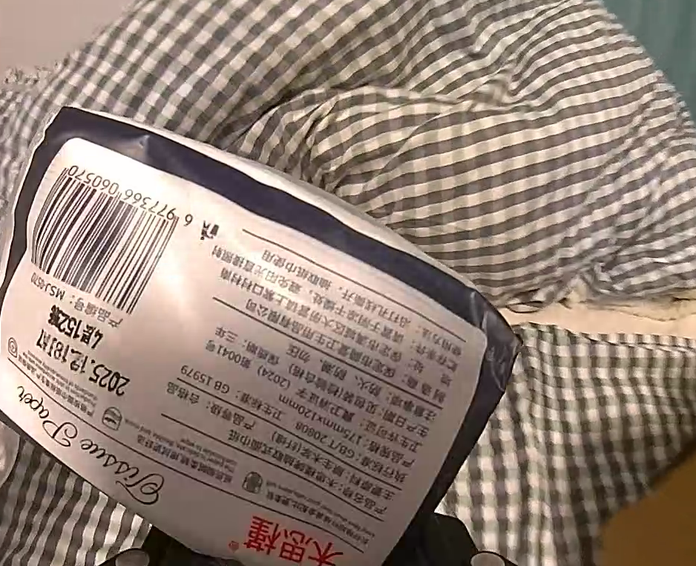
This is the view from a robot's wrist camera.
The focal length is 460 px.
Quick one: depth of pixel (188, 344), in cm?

Around 7.1cm

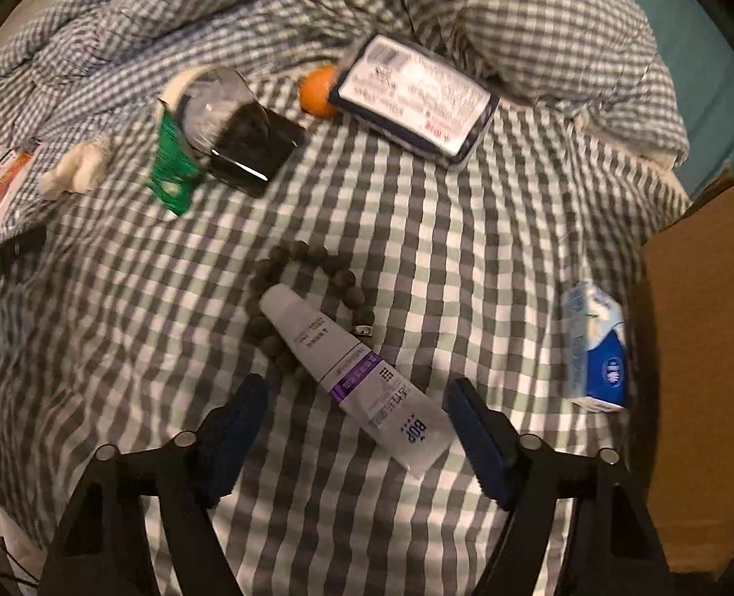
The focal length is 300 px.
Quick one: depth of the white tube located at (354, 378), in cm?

Around 13.5cm

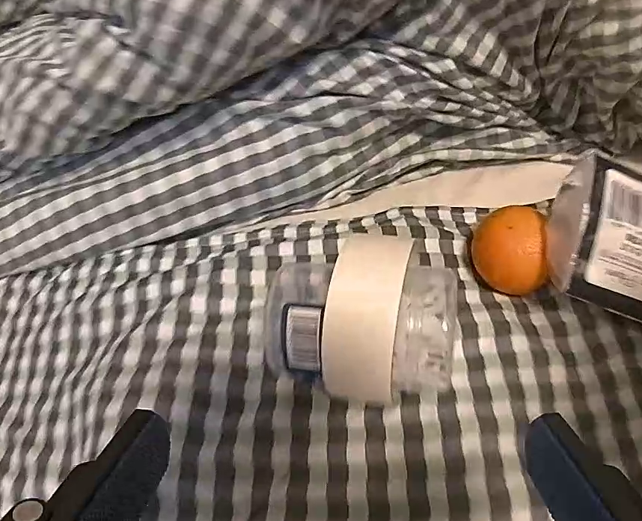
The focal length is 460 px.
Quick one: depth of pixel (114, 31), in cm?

Around 23.7cm

